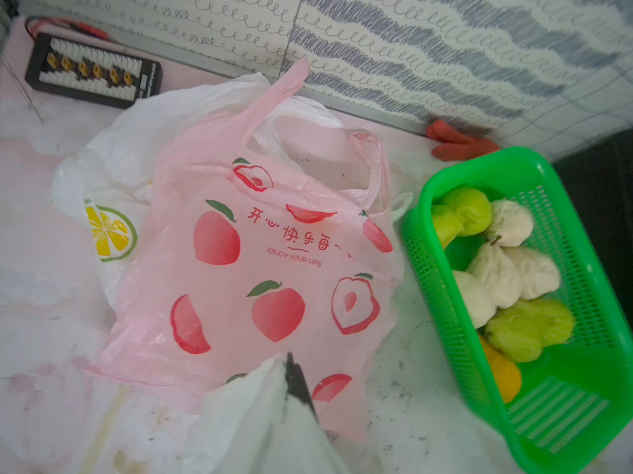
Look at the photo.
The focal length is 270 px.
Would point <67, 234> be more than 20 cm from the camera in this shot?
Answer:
Yep
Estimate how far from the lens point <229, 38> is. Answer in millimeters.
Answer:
368 mm
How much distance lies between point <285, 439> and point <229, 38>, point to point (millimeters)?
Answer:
453 mm
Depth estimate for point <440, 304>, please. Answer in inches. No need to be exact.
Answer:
16 in
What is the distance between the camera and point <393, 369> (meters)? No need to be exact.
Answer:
0.41 m
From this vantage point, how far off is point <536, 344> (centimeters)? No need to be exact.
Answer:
41 cm
